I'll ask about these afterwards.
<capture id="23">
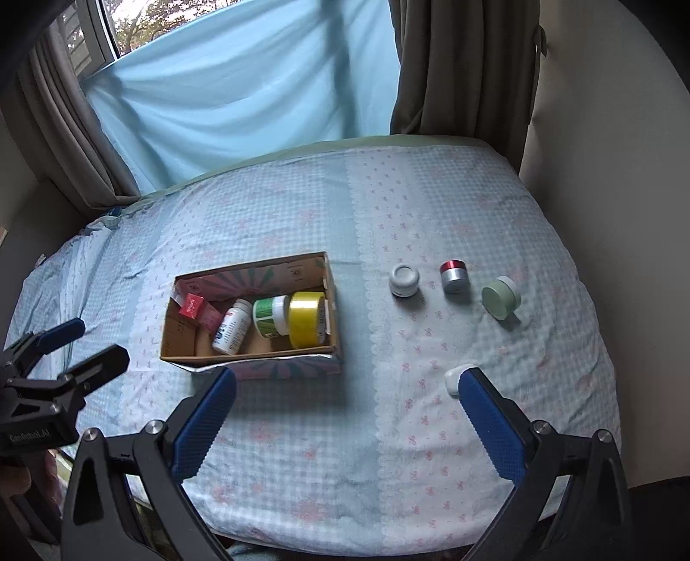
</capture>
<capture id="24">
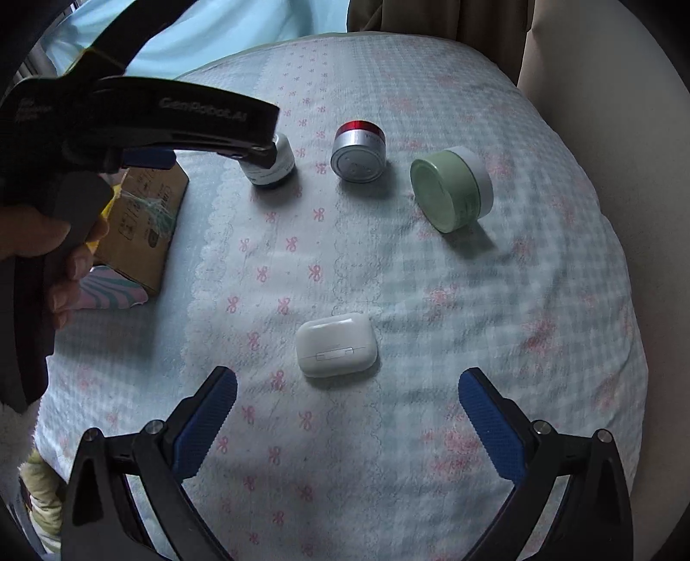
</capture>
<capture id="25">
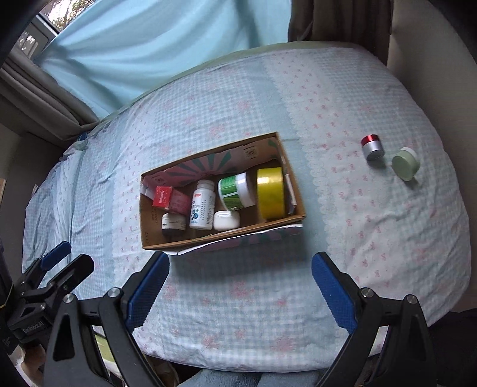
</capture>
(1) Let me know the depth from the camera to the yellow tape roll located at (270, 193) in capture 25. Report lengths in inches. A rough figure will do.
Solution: Around 12 inches.
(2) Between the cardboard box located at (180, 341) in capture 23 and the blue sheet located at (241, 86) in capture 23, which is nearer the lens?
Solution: The cardboard box.
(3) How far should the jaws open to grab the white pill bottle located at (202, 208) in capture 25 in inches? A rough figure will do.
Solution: Around 2 inches.
